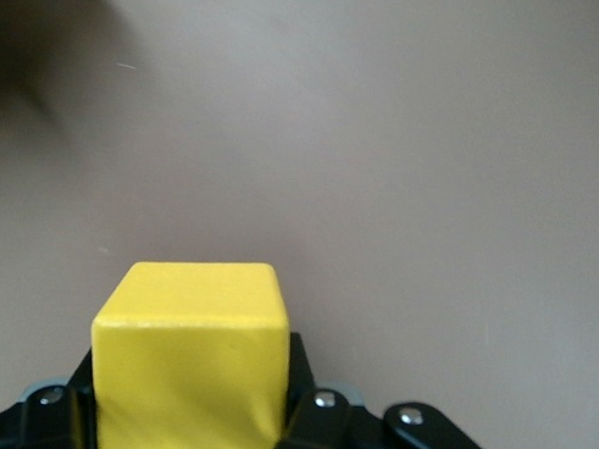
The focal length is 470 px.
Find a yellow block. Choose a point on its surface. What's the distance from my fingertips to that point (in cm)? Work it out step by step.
Where the fingertips would meet: at (203, 358), depth ~ 16.4 cm
Yellow block: at (189, 337), depth ~ 12.4 cm
Ahead = object depth - fingertip depth = 12.4 - 16.4 = -4.0 cm
Right of the fingertips ~ -0.1 cm
Down from the fingertips ~ -2.0 cm
Total distance = sqrt(ahead**2 + right**2 + down**2) = sqrt((-4.0)**2 + (-0.1)**2 + (-2.0)**2) = 4.5 cm
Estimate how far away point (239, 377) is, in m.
0.125
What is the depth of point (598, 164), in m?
0.332
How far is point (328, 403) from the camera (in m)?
0.112
